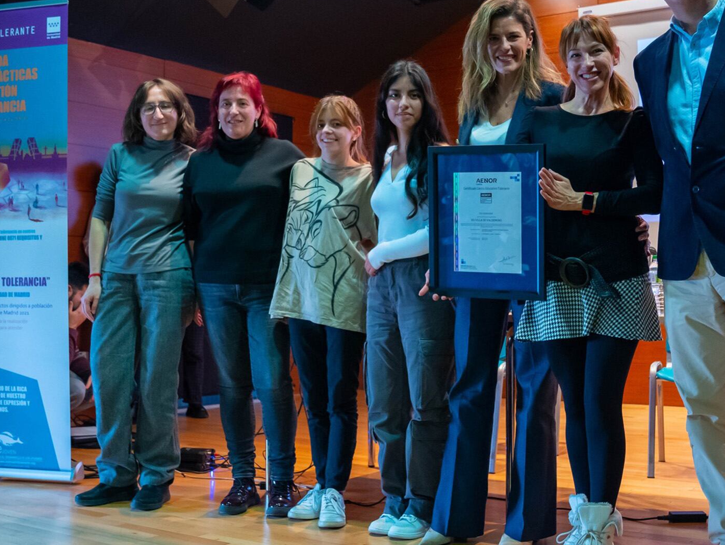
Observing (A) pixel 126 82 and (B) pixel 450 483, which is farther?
(A) pixel 126 82

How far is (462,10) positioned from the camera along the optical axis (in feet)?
24.5

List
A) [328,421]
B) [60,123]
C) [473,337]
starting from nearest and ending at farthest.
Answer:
[473,337] < [328,421] < [60,123]

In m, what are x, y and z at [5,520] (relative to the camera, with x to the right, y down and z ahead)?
(-1.26, 0.88, 3.10)

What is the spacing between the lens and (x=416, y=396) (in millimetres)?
2721

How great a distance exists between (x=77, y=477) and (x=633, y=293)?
2.52 meters

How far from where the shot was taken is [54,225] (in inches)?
146

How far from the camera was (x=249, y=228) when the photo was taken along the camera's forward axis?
3.14m

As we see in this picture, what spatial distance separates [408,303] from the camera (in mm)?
2717

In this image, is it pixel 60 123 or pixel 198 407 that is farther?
pixel 198 407

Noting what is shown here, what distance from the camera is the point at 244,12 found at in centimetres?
636

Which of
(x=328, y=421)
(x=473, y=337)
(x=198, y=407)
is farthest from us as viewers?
(x=198, y=407)

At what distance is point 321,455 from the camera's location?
121 inches

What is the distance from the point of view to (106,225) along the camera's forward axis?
134 inches

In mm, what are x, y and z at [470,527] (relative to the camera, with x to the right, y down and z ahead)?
(329, 776, 2619)

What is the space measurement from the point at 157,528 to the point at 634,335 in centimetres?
174

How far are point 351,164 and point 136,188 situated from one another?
843 mm

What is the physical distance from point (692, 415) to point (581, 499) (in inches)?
15.1

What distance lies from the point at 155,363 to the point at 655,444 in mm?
2431

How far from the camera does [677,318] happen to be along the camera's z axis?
6.82 ft

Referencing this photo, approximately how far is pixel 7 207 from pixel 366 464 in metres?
2.01

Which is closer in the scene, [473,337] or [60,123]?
[473,337]

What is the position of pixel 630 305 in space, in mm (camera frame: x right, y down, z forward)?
(693, 86, 2211)
